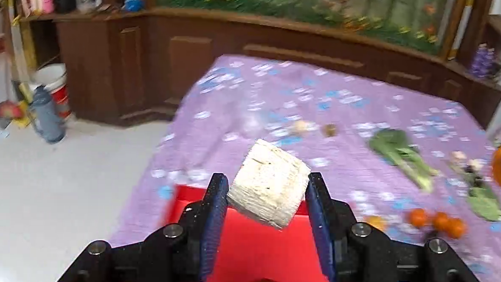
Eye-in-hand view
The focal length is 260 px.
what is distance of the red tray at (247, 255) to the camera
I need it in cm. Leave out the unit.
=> 28
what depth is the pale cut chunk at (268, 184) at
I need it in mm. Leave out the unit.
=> 108
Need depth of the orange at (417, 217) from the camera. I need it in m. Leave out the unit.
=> 0.33
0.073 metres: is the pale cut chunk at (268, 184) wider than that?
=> No.
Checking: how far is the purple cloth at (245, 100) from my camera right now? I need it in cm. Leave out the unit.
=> 57
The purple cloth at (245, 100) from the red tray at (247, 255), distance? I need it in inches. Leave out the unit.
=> 14
